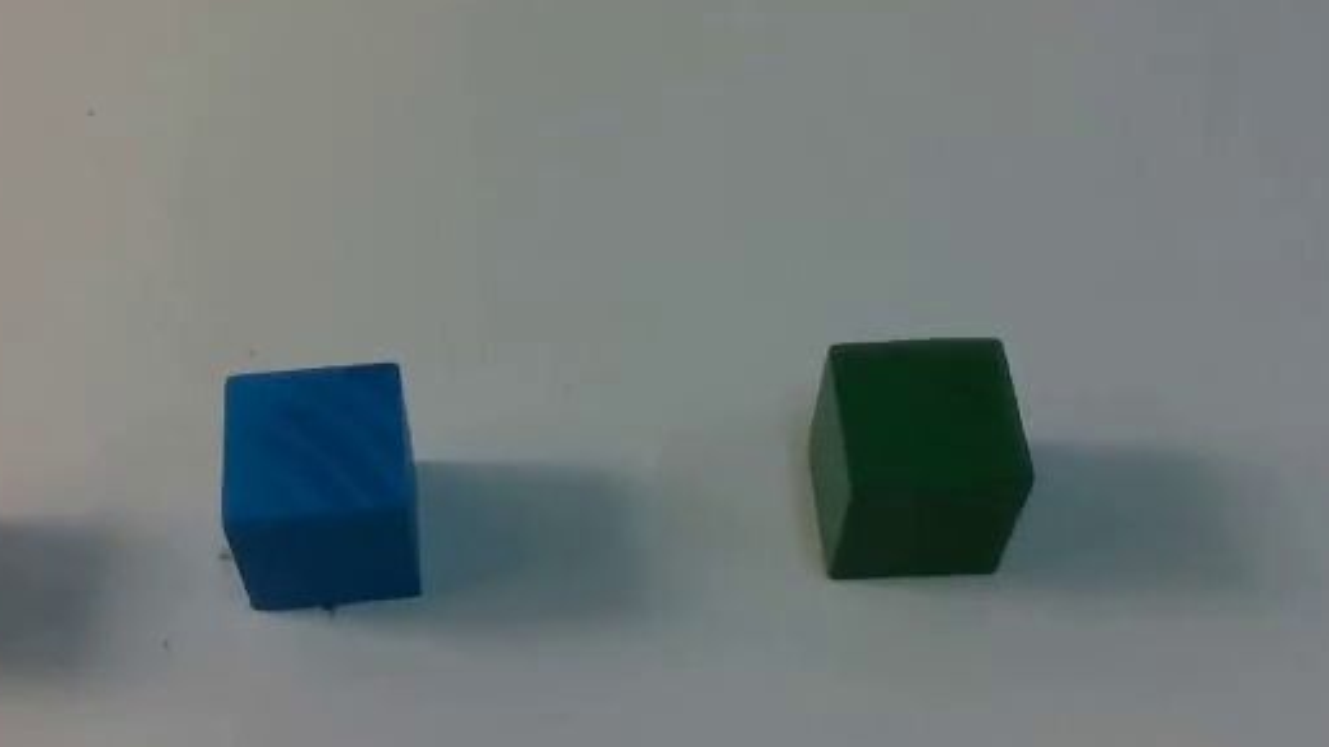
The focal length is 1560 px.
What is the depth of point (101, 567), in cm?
46.5
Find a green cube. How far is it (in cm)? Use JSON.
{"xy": [923, 459], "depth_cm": 41.9}
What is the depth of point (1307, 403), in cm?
48.6
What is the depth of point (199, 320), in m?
0.52
